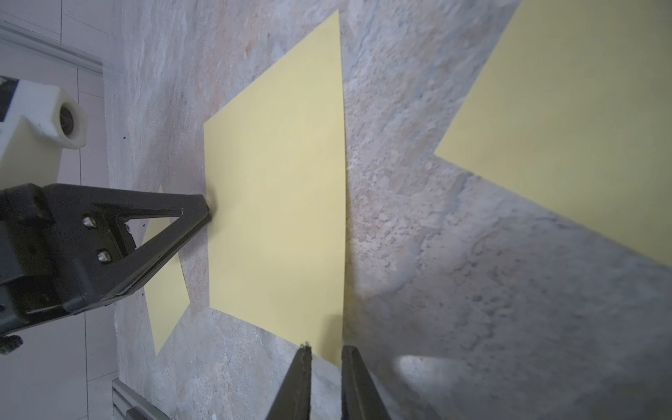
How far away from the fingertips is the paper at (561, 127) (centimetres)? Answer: 10.1
